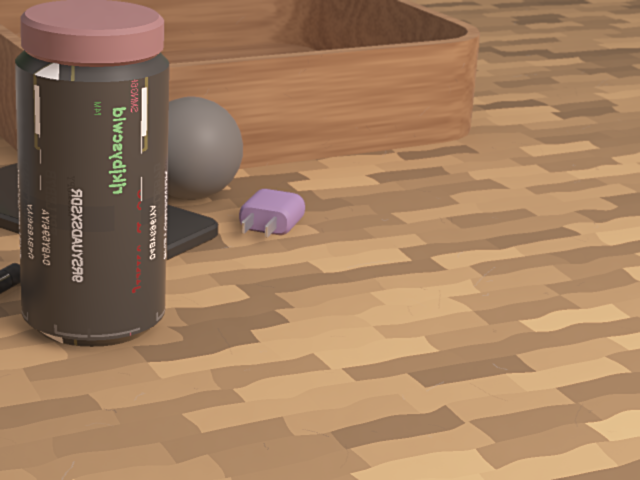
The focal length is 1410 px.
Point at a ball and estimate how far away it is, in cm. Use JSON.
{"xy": [201, 148], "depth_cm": 74.9}
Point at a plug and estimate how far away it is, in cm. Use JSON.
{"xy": [271, 212], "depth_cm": 73.5}
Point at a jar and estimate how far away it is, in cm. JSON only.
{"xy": [92, 170], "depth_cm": 57.1}
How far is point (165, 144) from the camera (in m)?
0.595
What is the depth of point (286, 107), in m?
0.837
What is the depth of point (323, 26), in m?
1.085
